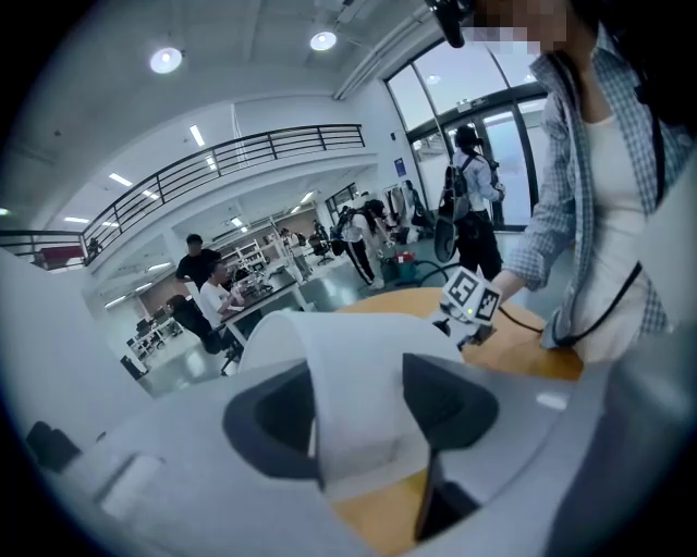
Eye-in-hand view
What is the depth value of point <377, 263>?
215.6 centimetres
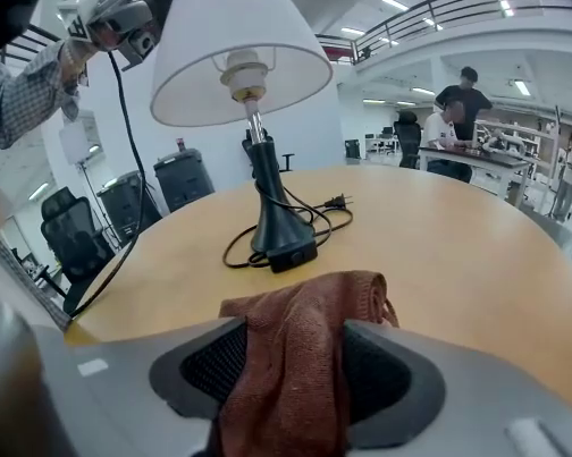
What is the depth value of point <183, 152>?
165.4 centimetres
